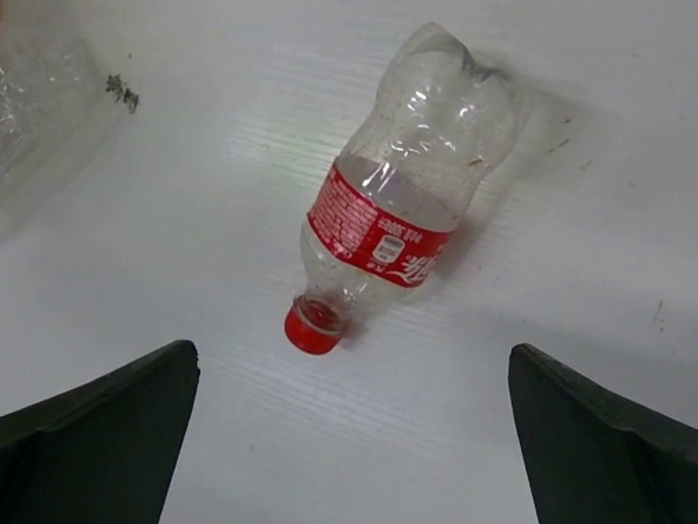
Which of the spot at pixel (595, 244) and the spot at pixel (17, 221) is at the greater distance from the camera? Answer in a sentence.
The spot at pixel (17, 221) is further away.
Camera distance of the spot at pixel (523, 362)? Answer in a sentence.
That's 0.133 m.
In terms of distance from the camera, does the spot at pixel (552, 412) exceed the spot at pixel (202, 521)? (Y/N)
N
